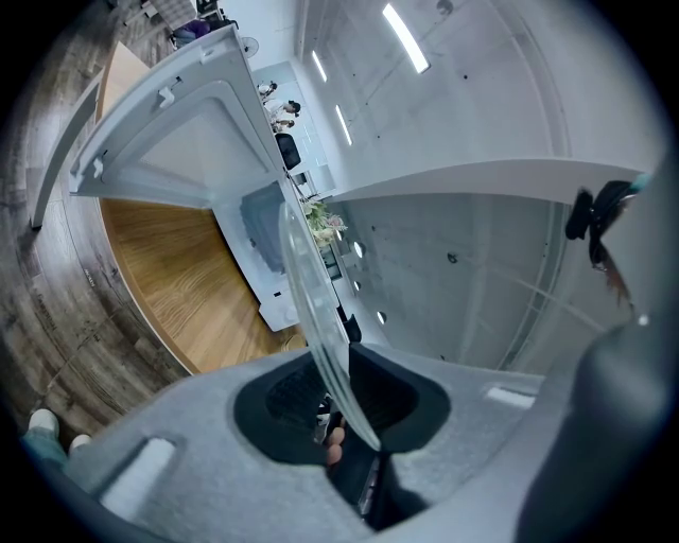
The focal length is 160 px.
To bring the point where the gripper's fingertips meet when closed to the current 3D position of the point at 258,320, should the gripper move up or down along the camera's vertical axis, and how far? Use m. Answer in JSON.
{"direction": "down", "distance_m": 0.110}

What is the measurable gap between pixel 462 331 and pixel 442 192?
11.574 ft

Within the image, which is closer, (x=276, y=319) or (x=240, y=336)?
(x=240, y=336)

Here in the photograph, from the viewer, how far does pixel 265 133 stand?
0.18 meters

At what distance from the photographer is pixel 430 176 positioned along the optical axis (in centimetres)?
119.9

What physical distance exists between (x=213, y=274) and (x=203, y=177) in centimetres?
21.6

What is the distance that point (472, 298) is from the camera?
257.9cm

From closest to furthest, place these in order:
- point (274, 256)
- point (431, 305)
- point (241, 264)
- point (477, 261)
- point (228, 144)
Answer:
1. point (228, 144)
2. point (241, 264)
3. point (274, 256)
4. point (477, 261)
5. point (431, 305)

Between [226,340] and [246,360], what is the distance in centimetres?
7.3

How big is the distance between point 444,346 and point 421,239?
10.482 feet

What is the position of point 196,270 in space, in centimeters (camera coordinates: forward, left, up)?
(26.8, 29.4, -0.7)

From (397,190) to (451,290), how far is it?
2605 mm

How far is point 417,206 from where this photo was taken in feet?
10.04

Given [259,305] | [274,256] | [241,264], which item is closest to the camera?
[241,264]

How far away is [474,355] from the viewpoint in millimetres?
2798

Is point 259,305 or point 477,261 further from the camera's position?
point 477,261

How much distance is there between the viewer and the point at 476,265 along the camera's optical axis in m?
2.29

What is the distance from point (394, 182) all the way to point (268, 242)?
1750mm

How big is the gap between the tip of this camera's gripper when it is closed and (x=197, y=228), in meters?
0.42

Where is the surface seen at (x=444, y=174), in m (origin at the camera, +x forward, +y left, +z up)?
(1.048, -0.858, 0.760)

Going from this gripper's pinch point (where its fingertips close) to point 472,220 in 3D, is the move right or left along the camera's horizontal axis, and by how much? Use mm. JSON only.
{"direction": "right", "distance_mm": 2159}

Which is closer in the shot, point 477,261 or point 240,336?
point 240,336

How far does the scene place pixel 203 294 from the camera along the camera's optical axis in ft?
0.87

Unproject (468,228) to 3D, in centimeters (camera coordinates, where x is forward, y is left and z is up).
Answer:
(220.7, -218.3, 66.1)

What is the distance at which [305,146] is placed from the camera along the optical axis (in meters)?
3.93

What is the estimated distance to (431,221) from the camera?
290.1 cm

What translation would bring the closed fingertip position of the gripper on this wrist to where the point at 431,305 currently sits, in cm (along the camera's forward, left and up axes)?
(380.5, -251.3, -98.4)
